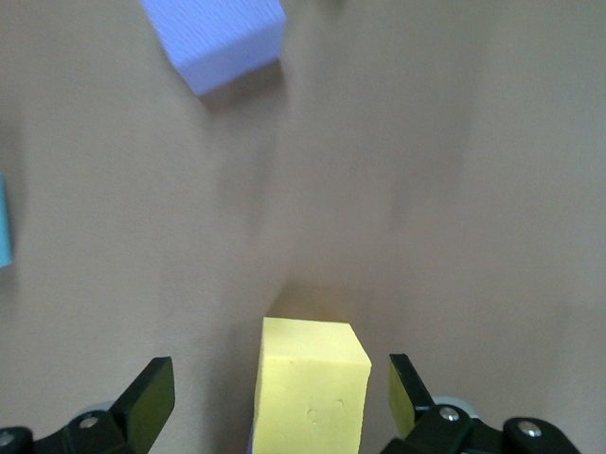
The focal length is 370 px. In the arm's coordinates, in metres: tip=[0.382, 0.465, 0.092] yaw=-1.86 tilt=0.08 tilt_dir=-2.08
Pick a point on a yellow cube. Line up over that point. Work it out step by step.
Yellow cube: at (312, 387)
Spot straight below the gripper: (278, 296)
Gap right in the picture ≈ 0.017 m
Gap up in the picture ≈ -0.033 m
Picture right, in the arm's axes = (cos(yaw), sin(yaw)) = (cos(-1.86), sin(-1.86)) = (-0.285, -0.958)
Picture up, in the arm's axes = (-sin(yaw), cos(yaw)) = (0.958, -0.285)
Move = gap right × picture right + gap up × picture up = 0.017 × (-0.285, -0.958) + (-0.033) × (0.958, -0.285) = (-0.036, -0.007) m
Goal = tip + move = (0.382, 0.465) + (-0.036, -0.007) = (0.346, 0.458) m
Length of the move = √((-0.036)² + (-0.007)²) = 0.037 m
Lined up to begin with (within 0.02 m)? 0.037 ≥ 0.02, so no
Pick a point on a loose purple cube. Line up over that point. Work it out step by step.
Loose purple cube: at (215, 37)
Spot straight below the gripper: (278, 296)
Gap right in the picture ≈ -0.028 m
Gap up in the picture ≈ 0.150 m
Picture right, in the arm's axes = (cos(yaw), sin(yaw)) = (cos(-1.86), sin(-1.86)) = (-0.285, -0.958)
Picture up, in the arm's axes = (-sin(yaw), cos(yaw)) = (0.958, -0.285)
Move = gap right × picture right + gap up × picture up = -0.028 × (-0.285, -0.958) + 0.150 × (0.958, -0.285) = (0.152, -0.016) m
Goal = tip + move = (0.382, 0.465) + (0.152, -0.016) = (0.534, 0.449) m
Length of the move = √(0.152² + (-0.016)²) = 0.153 m
Lined up to begin with (within 0.02 m)? 0.153 ≥ 0.02, so no
